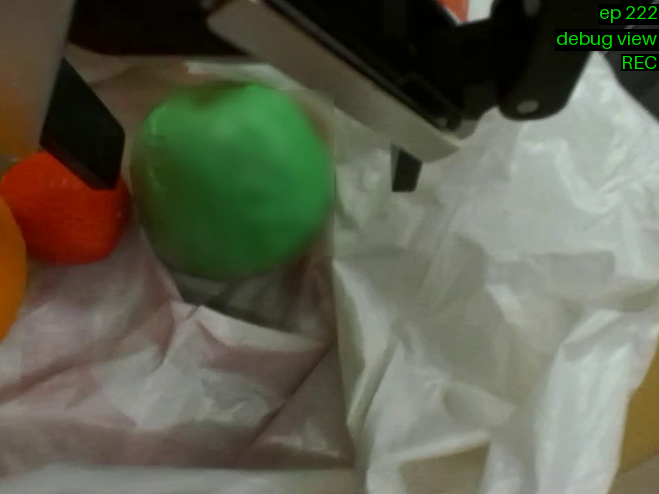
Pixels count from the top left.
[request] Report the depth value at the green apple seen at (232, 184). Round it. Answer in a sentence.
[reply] I'd estimate 17 cm.
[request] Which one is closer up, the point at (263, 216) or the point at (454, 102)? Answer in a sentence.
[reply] The point at (454, 102) is closer.
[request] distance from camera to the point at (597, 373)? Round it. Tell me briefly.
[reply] 15 cm or so.
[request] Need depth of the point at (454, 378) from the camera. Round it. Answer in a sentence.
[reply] That's 16 cm.
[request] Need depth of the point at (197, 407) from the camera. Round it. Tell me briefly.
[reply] Approximately 18 cm.
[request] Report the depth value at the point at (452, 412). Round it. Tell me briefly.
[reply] 15 cm.
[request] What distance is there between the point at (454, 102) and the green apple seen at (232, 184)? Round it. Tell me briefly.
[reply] Close to 8 cm.
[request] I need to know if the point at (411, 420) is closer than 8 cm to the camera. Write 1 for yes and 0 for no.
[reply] 0
